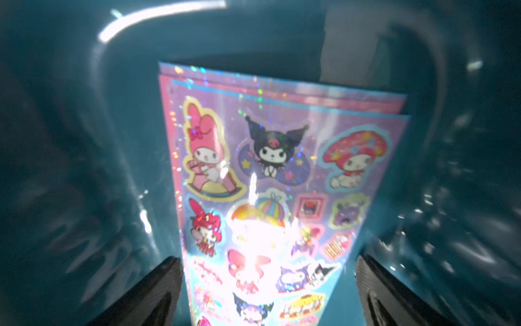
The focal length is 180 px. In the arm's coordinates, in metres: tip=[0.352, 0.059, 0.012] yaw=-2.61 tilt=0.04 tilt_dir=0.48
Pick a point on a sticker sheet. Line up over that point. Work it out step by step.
Sticker sheet: pixel (279, 165)
Going straight down, the gripper lands at: (266, 265)
Error right in the image ≈ 0.005 m
Error up in the image ≈ 0.053 m
Image right, in the arm's axes = (cos(yaw), sin(yaw)) = (cos(-2.61), sin(-2.61)) = (-0.862, -0.507)
Image up, in the arm's axes = (-sin(yaw), cos(yaw)) = (0.507, -0.862)
Move = error right * image right + error up * image up = 0.005 * (-0.862, -0.507) + 0.053 * (0.507, -0.862) = (0.023, -0.048) m
Target = tip + move = (0.352, 0.059) + (0.023, -0.048) = (0.375, 0.011) m
Length of the move = sqrt(0.023^2 + (-0.048)^2) = 0.053 m
Already lined up (within 0.02 m)? 0.053 >= 0.02, so no
